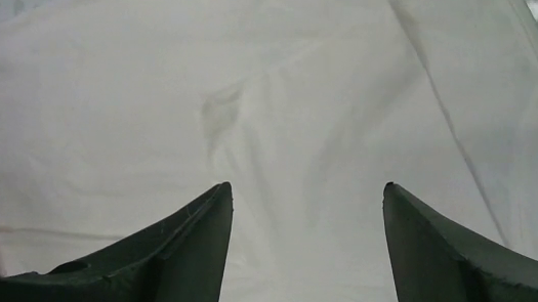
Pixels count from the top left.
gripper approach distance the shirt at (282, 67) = 0.164 meters
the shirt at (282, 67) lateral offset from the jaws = left 0.021 meters
